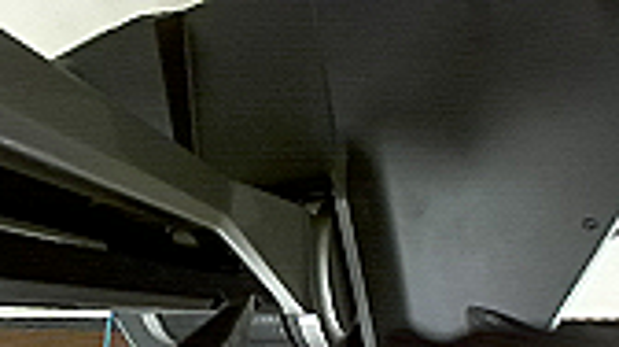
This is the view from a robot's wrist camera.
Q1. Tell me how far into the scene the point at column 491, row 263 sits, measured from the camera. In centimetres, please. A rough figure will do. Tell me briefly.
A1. Along the camera's viewing axis, the point at column 491, row 263 is 28 centimetres out.

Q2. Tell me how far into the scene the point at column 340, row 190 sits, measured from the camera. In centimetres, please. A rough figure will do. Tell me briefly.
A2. Along the camera's viewing axis, the point at column 340, row 190 is 28 centimetres out.

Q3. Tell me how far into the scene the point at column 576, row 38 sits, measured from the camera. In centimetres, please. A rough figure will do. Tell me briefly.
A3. Along the camera's viewing axis, the point at column 576, row 38 is 26 centimetres out.

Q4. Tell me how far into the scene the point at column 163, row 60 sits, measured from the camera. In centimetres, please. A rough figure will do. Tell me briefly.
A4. Along the camera's viewing axis, the point at column 163, row 60 is 39 centimetres out.

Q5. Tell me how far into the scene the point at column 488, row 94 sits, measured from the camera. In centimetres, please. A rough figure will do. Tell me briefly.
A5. Along the camera's viewing axis, the point at column 488, row 94 is 28 centimetres out.

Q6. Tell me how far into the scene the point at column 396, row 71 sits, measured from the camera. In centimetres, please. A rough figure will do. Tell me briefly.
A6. Along the camera's viewing axis, the point at column 396, row 71 is 30 centimetres out.

